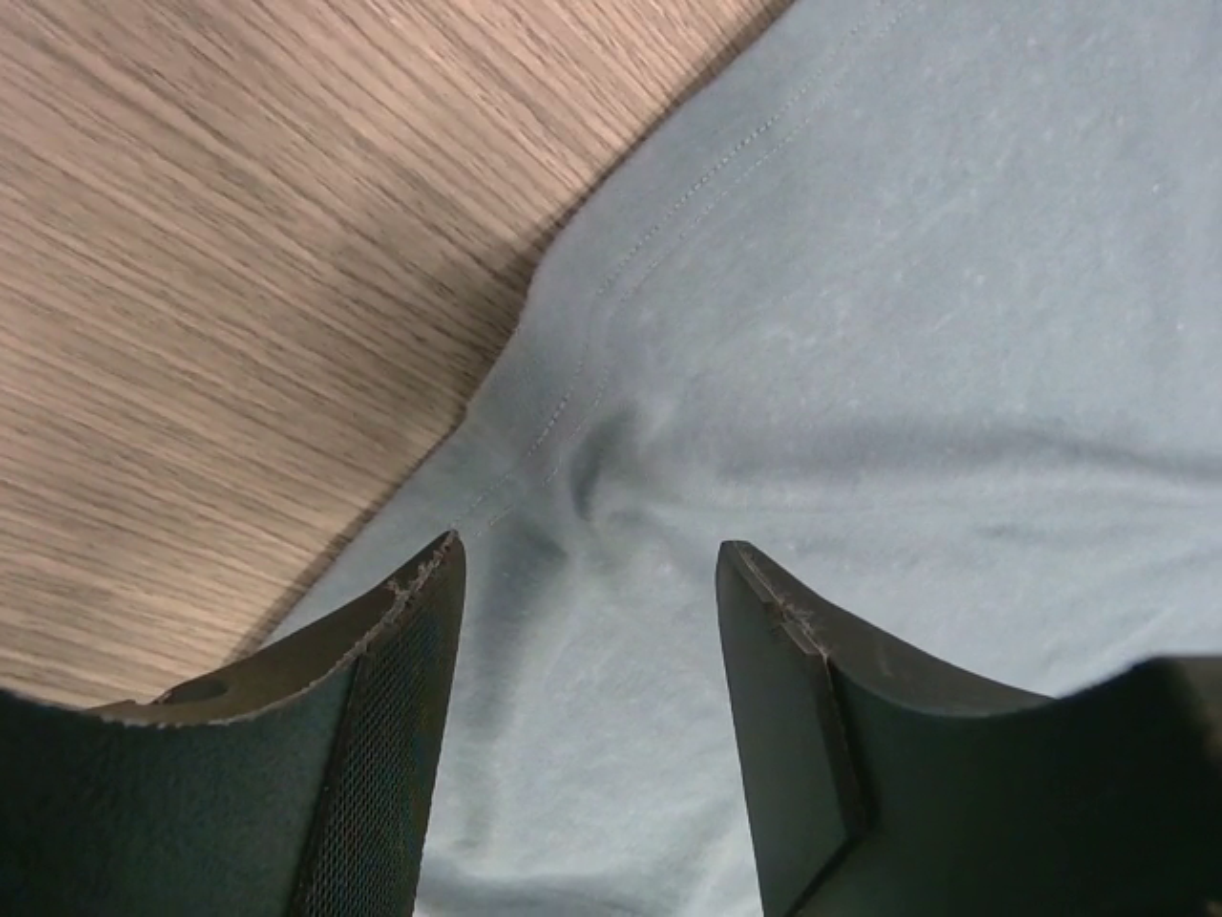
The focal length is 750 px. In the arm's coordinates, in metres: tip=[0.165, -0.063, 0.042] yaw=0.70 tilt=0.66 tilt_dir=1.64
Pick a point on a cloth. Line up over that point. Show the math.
Cloth: pixel (881, 325)
Spot straight below the gripper: (537, 493)
Offset right in the picture ≈ 0.099 m
Offset up in the picture ≈ 0.033 m
Picture right, in the arm's axes = (cos(yaw), sin(yaw)) = (cos(0.70), sin(0.70)) = (0.765, 0.644)
Picture up, in the arm's axes = (-sin(yaw), cos(yaw)) = (-0.644, 0.765)
Move = offset right × picture right + offset up × picture up = 0.099 × (0.765, 0.644) + 0.033 × (-0.644, 0.765) = (0.054, 0.089) m
New position = tip + move = (0.165, -0.063) + (0.054, 0.089) = (0.219, 0.026) m
Length of the move = √(0.054² + 0.089²) = 0.104 m
Lined up before moving (within 0.02 m)? 0.104 ≥ 0.02, so no
